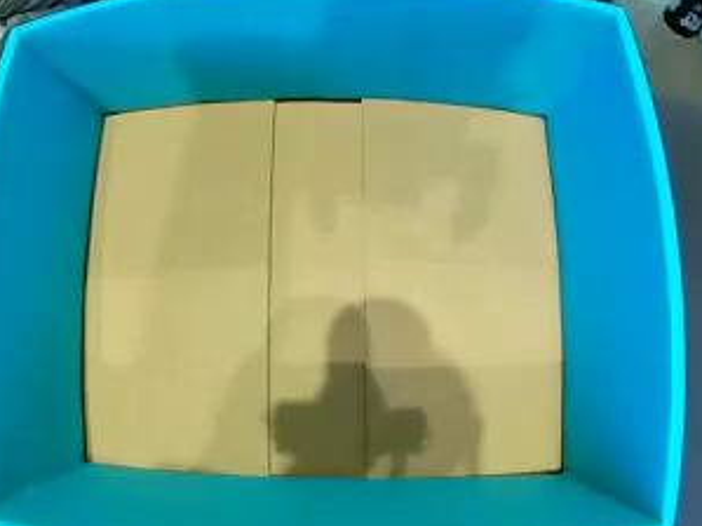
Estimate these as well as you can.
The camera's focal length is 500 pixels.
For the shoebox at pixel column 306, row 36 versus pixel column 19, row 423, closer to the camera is pixel column 19, row 423.
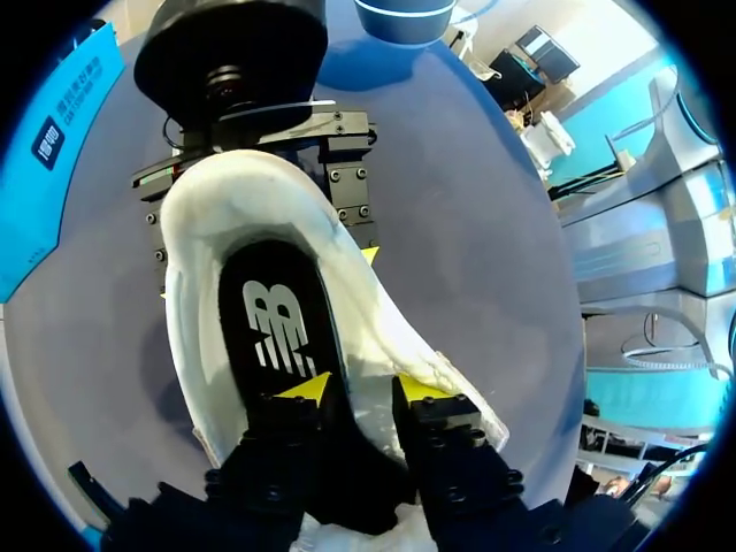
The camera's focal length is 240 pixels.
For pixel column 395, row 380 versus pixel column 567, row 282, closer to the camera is pixel column 395, row 380.
